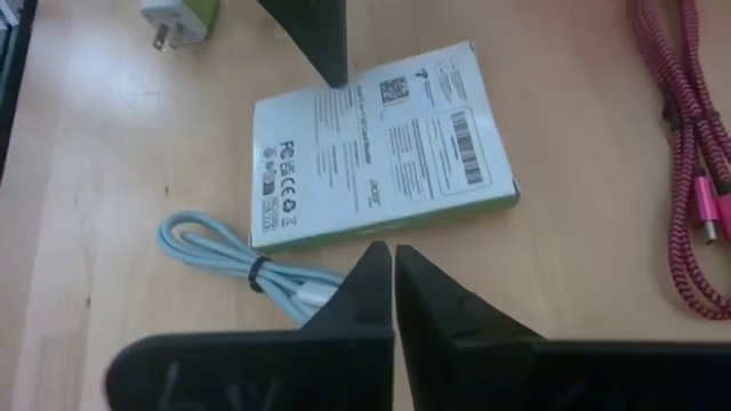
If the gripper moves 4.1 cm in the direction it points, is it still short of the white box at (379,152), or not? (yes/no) Yes
